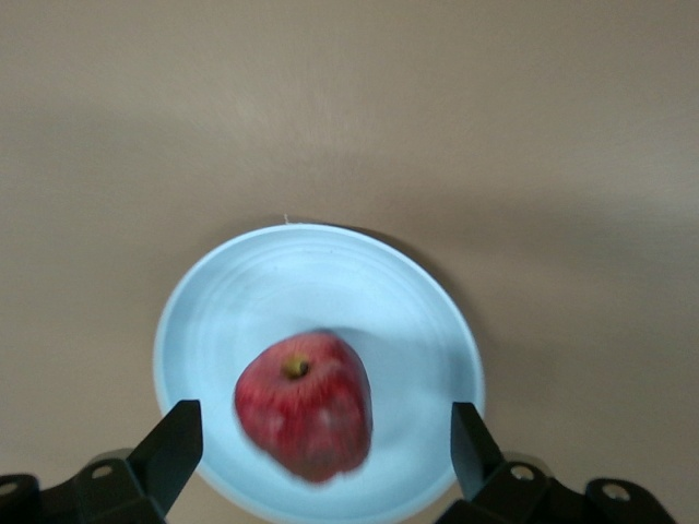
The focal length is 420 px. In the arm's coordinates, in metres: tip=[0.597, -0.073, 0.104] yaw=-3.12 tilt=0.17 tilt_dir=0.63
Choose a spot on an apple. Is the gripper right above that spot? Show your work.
Apple: at (306, 403)
Where the gripper would land: (347, 369)
Offset right in the picture: about -0.017 m
Offset up in the picture: about -0.010 m
Picture right, in the arm's axes = (cos(yaw), sin(yaw)) = (cos(-3.12), sin(-3.12)) = (-1.000, -0.022)
Picture up, in the arm's axes = (-sin(yaw), cos(yaw)) = (0.022, -1.000)
Move = offset right * picture right + offset up * picture up = -0.017 * (-1.000, -0.022) + (-0.010) * (0.022, -1.000) = (0.017, 0.010) m
Target = tip + move = (0.597, -0.073) + (0.017, 0.010) = (0.614, -0.063) m
Distance to move = sqrt(0.017^2 + 0.010^2) = 0.01972 m
Lined up (within 0.02 m)? 0.01972 < 0.02, so yes
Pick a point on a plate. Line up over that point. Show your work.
Plate: at (273, 272)
Where the gripper would land: (347, 369)
Offset right in the picture: about -0.050 m
Offset up in the picture: about 0.042 m
Picture right, in the arm's axes = (cos(yaw), sin(yaw)) = (cos(-3.12), sin(-3.12)) = (-1.000, -0.022)
Picture up, in the arm's axes = (-sin(yaw), cos(yaw)) = (0.022, -1.000)
Move = offset right * picture right + offset up * picture up = -0.050 * (-1.000, -0.022) + 0.042 * (0.022, -1.000) = (0.051, -0.041) m
Target = tip + move = (0.597, -0.073) + (0.051, -0.041) = (0.648, -0.114) m
Distance to move = sqrt(0.051^2 + (-0.041)^2) = 0.065 m
Lined up to begin with (within 0.02 m)? 0.065 >= 0.02, so no
